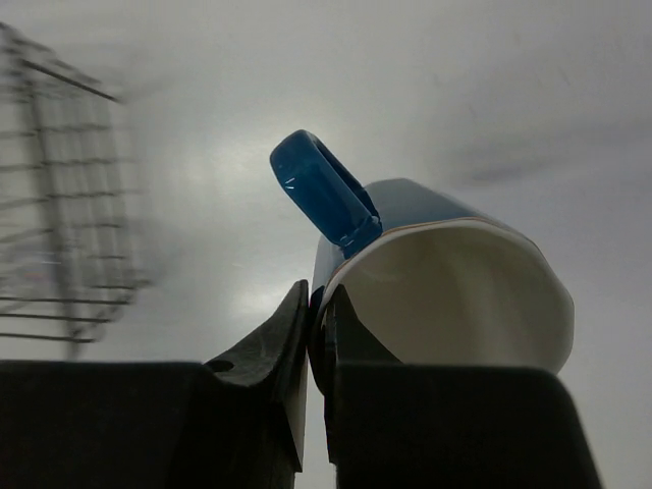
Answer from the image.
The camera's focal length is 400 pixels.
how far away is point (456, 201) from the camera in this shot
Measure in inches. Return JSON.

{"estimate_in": 12.5}

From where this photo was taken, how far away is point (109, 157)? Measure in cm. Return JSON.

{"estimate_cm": 37.1}

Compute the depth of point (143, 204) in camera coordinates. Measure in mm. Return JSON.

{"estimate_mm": 376}

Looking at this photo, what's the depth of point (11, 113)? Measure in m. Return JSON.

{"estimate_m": 0.380}

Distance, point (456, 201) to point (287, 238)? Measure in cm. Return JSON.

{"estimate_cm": 14.7}

